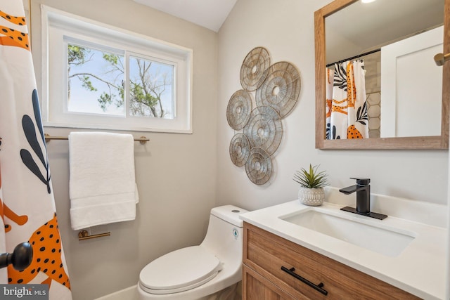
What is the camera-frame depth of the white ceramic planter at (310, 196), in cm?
104.5
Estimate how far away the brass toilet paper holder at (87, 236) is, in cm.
133.2
